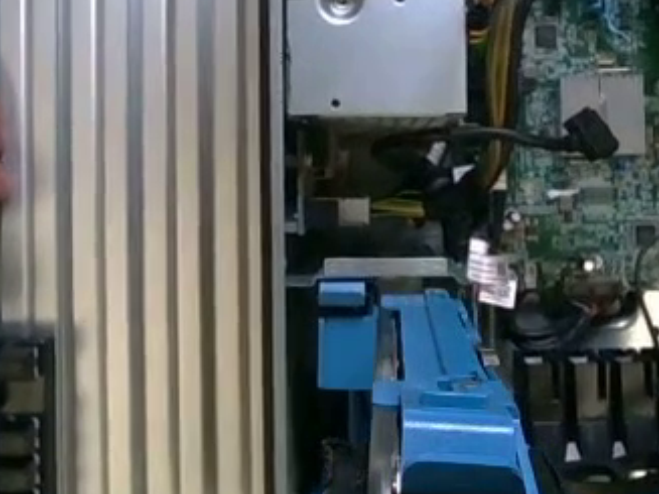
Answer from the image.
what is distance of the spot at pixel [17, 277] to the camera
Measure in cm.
46.3 cm

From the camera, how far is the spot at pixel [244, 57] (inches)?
17.5 in

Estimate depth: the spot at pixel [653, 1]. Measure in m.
0.407 m

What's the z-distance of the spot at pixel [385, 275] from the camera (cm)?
28.9 cm

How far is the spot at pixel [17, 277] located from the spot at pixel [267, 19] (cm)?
26.4 cm

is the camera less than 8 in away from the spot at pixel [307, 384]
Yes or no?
No

